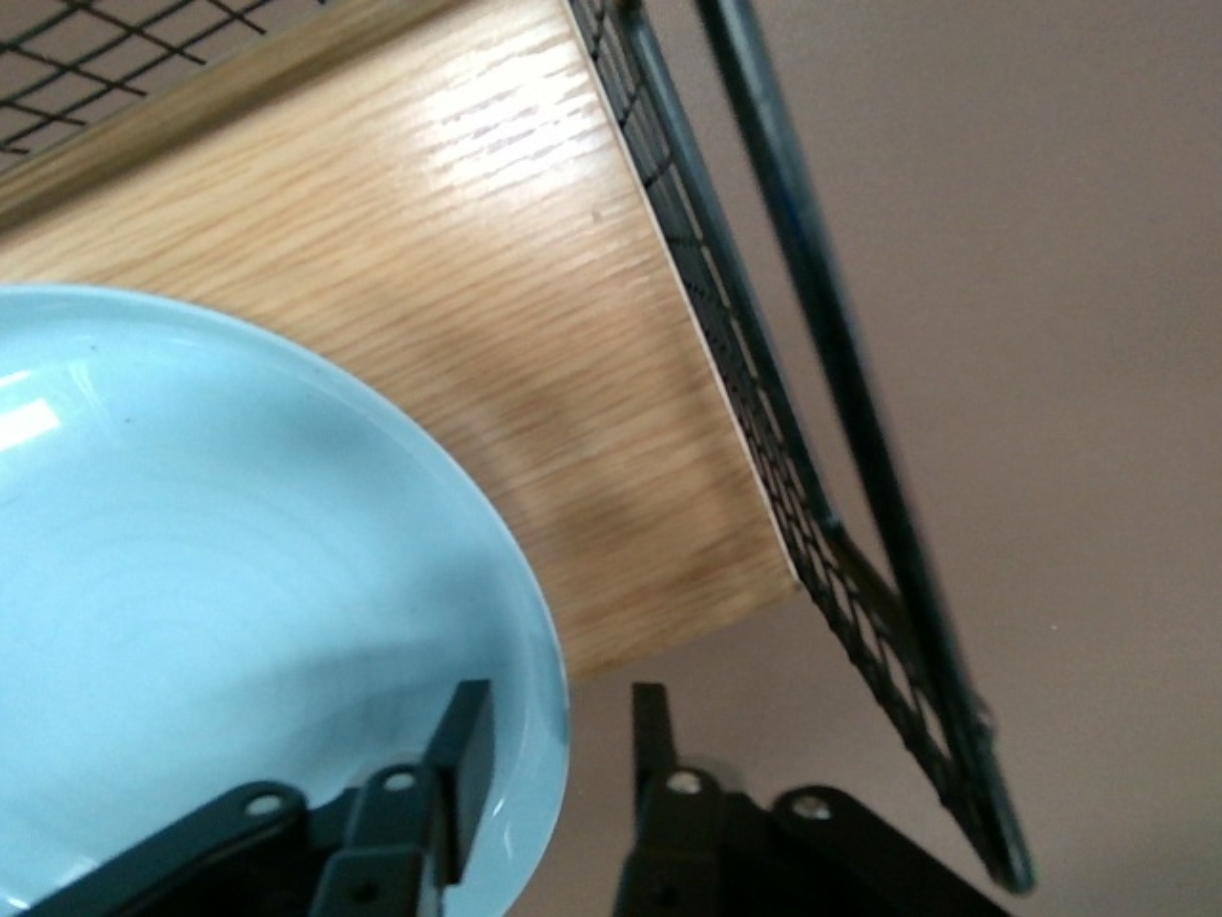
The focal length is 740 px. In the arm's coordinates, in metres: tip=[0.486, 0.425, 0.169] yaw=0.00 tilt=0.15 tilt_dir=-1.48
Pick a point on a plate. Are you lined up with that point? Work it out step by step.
Plate: pixel (256, 577)
Spot straight below the gripper: (567, 728)
Offset right in the image ≈ -0.071 m
Offset up in the image ≈ 0.032 m
Image right, in the arm's axes = (cos(yaw), sin(yaw)) = (cos(0.00), sin(0.00)) = (1.000, 0.000)
Image up, in the arm's axes = (-sin(yaw), cos(yaw)) = (0.000, 1.000)
Move = offset right × image right + offset up × image up = -0.071 × (1.000, 0.000) + 0.032 × (0.000, 1.000) = (-0.071, 0.032) m
Goal = tip + move = (0.486, 0.425) + (-0.071, 0.032) = (0.415, 0.457) m
Length of the move = √((-0.071)² + 0.032²) = 0.078 m
Lined up (within 0.02 m)? 0.078 ≥ 0.02, so no
